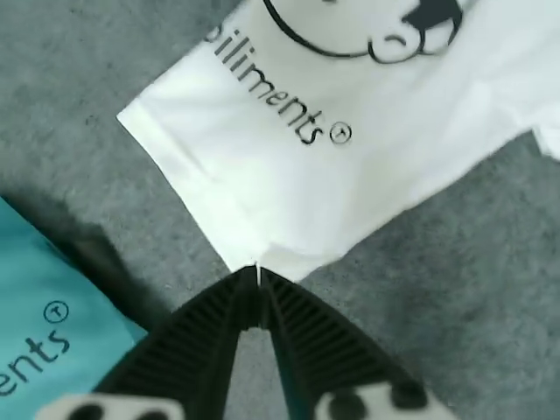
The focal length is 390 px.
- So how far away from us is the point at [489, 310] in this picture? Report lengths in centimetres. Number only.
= 23.8
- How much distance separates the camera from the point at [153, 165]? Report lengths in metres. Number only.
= 0.236
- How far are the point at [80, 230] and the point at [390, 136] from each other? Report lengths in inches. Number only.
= 7.7
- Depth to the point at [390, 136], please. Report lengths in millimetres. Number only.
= 223
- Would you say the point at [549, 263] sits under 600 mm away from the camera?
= Yes
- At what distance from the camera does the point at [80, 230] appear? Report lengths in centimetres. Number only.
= 24.6
